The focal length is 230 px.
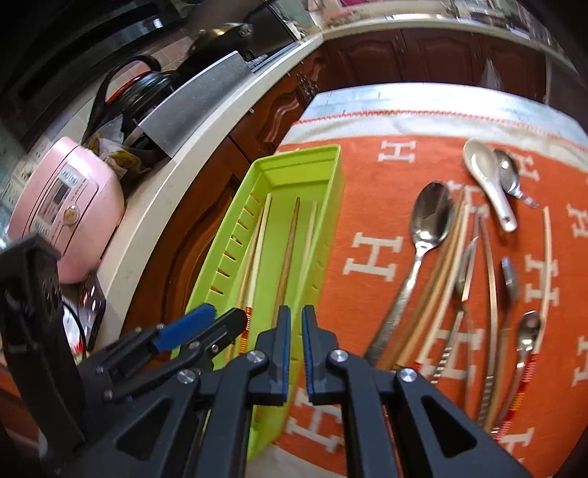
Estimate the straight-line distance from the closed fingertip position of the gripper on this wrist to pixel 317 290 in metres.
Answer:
0.062

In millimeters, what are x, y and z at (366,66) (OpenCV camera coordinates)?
(322, -843, 713)

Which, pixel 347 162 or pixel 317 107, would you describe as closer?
pixel 347 162

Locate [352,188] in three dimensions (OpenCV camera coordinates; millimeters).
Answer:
(66, -74, 240)

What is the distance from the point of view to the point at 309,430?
0.140m

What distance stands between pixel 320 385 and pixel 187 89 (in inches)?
18.70

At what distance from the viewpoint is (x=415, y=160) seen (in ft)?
0.723

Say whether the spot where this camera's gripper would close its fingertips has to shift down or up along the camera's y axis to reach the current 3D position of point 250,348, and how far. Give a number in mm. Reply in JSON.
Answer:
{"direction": "down", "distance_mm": 53}

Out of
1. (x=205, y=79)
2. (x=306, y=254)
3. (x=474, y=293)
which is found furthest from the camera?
(x=205, y=79)

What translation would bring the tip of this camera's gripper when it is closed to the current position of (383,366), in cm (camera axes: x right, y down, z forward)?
(6.5, 4.6, 1.3)

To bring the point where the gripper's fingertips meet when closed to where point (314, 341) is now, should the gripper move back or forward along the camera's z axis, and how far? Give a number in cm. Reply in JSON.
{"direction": "back", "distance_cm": 4.0}

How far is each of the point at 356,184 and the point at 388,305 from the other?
0.464 feet

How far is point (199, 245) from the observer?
36.2 centimetres

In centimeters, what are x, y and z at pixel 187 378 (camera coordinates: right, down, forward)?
(-3.7, 4.4, 6.3)

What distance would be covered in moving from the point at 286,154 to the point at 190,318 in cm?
20.6

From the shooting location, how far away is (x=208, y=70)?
32.8cm

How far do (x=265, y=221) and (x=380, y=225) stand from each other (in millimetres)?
134

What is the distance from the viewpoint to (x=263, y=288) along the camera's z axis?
22.5 cm

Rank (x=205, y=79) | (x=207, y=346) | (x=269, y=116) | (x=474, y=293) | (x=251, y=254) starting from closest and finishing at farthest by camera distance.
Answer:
1. (x=207, y=346)
2. (x=474, y=293)
3. (x=251, y=254)
4. (x=205, y=79)
5. (x=269, y=116)

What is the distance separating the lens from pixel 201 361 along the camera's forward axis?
10.1 cm

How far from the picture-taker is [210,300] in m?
0.217

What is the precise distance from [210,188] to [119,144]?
0.700ft

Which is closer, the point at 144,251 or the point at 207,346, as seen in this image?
the point at 207,346

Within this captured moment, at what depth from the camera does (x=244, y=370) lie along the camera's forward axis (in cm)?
7.1

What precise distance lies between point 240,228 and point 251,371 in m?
0.202

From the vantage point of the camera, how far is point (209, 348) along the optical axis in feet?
0.370
